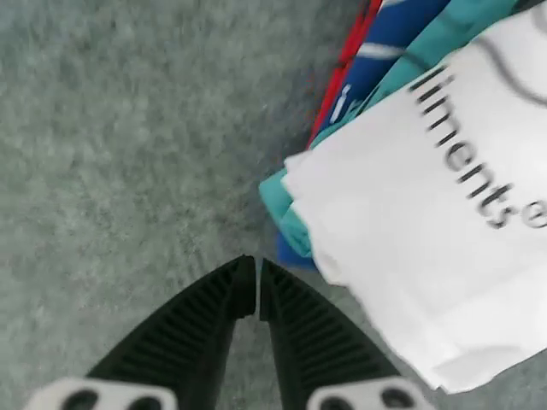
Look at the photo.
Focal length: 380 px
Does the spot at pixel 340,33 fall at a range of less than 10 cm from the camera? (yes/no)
no
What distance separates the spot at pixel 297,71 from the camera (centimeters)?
21.0 cm
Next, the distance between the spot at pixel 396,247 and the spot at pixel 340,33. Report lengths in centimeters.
11.6 cm
